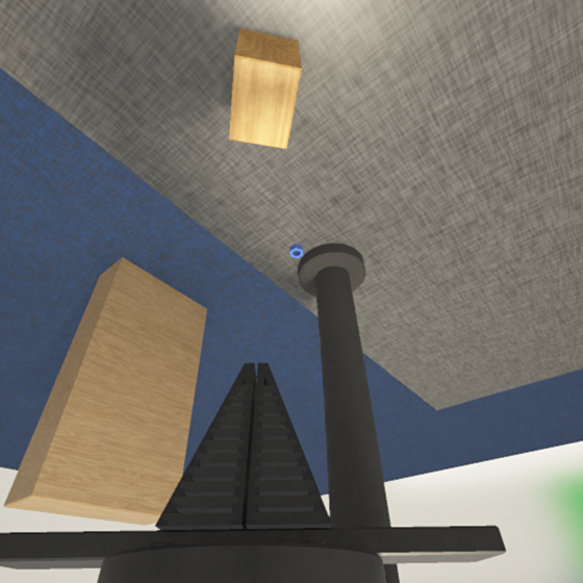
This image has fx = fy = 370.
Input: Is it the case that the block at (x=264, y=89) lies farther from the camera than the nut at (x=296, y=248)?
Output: no
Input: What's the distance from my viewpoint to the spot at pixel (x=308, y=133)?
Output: Roughly 36 cm from the viewpoint.
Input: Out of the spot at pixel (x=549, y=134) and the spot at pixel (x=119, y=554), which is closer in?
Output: The spot at pixel (x=119, y=554) is closest.
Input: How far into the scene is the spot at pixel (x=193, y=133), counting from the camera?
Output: 36 cm.
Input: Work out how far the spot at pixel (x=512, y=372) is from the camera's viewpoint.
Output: I'd estimate 75 cm.
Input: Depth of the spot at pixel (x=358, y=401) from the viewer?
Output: 34 cm or so.
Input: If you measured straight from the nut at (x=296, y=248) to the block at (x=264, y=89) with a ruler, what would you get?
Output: The distance is about 22 cm.
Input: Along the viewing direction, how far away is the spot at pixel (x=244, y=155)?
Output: Roughly 38 cm.
